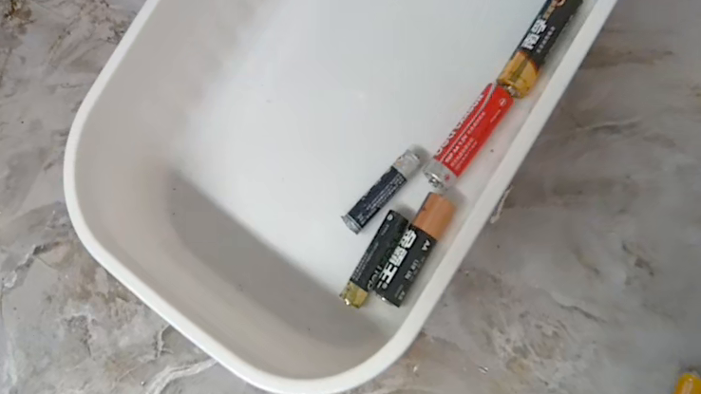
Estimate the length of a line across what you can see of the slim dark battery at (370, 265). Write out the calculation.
True size ≈ 4.5 cm
Opposite edges: (348, 305), (402, 212)
Apparent size = sqrt((402 - 348)^2 + (305 - 212)^2) = 108 px
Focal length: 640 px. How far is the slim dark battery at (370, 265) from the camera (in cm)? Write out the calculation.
Depth = focal length * true size / apparent size = 640 * 4.5 / 108 = 26.7 cm
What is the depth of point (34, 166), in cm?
34.8
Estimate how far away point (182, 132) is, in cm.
32.1
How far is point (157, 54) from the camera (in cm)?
28.3
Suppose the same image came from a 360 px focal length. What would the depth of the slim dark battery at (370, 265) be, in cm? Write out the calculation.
Depth = focal length * true size / apparent size = 360 * 4.5 / 108 = 15.0 cm
